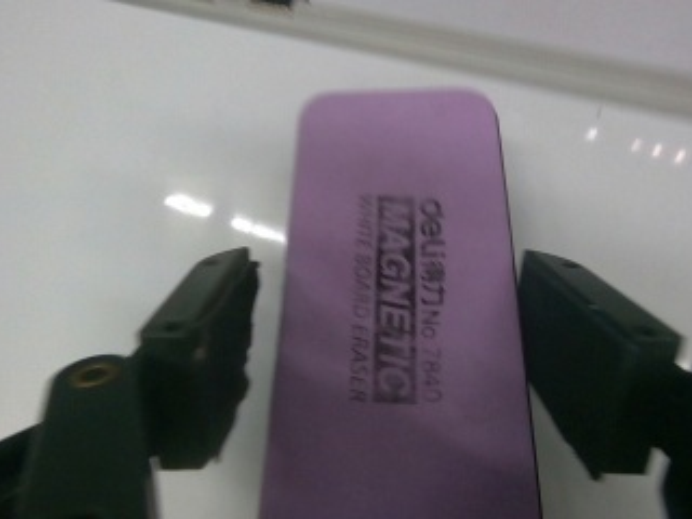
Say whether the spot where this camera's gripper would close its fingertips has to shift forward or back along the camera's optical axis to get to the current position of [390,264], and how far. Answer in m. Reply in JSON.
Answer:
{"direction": "back", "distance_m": 0.026}

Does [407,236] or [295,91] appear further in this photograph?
[295,91]

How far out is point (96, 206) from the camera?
0.486 ft

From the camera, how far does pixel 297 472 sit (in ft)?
0.249

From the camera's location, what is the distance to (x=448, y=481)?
0.073m

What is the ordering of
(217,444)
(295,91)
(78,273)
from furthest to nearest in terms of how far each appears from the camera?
(295,91) > (78,273) > (217,444)

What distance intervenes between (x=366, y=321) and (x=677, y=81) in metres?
0.141

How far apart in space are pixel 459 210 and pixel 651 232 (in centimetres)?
7.7

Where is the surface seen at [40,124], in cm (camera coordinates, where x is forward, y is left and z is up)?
(16.4, 10.9, 4.8)

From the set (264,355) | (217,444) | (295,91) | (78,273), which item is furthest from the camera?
(295,91)

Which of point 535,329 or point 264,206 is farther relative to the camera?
point 264,206

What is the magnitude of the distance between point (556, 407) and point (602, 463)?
1.1cm

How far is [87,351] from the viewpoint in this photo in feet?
0.422

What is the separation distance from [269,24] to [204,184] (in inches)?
2.75

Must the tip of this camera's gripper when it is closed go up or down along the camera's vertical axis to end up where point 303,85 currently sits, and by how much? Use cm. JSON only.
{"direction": "up", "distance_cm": 6.6}

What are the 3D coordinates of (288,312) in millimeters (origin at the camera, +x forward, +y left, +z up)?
(86, 11, -10)

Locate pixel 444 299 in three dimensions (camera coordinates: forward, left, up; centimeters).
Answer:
(8.2, -1.7, -0.7)

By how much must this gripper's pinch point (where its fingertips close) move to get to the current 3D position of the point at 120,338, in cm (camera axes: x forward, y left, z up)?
(1.7, 7.0, -1.6)

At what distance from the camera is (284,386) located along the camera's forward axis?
81mm

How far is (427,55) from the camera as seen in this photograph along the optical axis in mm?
163

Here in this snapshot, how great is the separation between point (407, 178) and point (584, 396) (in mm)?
49

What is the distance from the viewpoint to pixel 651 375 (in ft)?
0.207

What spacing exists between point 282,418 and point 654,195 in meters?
0.123

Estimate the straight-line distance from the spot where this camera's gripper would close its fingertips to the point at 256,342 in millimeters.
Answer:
32

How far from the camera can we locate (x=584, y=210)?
0.136m

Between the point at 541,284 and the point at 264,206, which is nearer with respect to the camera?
the point at 541,284

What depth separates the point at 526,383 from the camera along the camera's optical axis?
7.7cm
